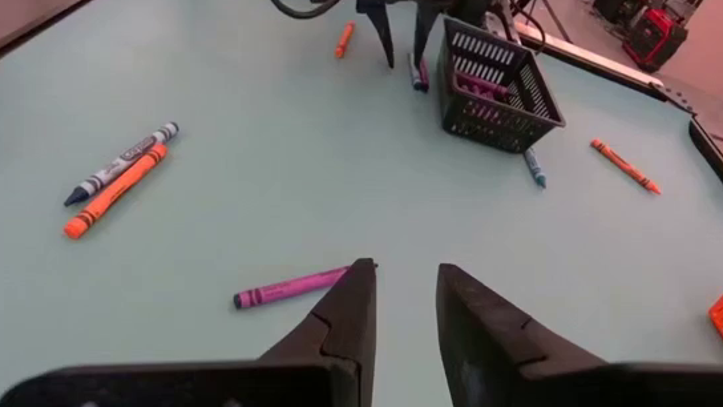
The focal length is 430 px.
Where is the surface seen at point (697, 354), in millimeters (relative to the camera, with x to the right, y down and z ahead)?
(251, 113, 309)

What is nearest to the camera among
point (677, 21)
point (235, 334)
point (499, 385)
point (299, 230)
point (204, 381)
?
point (204, 381)

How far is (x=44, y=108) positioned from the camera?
11.14 inches

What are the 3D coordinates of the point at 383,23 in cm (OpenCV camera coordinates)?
(2.2, -18.1, 43.2)

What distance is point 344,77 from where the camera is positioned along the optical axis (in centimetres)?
42.3

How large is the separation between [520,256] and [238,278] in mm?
208

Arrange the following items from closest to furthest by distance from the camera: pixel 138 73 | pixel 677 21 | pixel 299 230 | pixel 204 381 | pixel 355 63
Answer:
pixel 204 381, pixel 299 230, pixel 138 73, pixel 355 63, pixel 677 21

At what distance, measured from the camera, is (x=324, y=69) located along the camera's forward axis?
1.380 ft

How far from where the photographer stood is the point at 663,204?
17.65 inches

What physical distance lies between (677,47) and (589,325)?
414.1cm

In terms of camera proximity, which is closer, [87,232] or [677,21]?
[87,232]

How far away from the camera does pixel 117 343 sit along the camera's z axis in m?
0.198

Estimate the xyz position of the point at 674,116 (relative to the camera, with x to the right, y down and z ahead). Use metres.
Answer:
(0.479, -0.133, 0.639)

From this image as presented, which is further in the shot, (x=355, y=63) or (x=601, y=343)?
(x=355, y=63)

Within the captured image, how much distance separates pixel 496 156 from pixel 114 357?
343 millimetres

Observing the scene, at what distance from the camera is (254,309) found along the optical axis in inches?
9.08

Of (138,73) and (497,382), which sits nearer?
(497,382)

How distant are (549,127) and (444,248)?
0.568ft

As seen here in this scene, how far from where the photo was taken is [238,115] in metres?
0.338

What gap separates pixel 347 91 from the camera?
0.407 m

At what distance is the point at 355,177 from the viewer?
0.329m

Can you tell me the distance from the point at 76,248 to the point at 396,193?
0.207 meters

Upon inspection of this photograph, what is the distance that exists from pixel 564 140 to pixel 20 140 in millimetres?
483
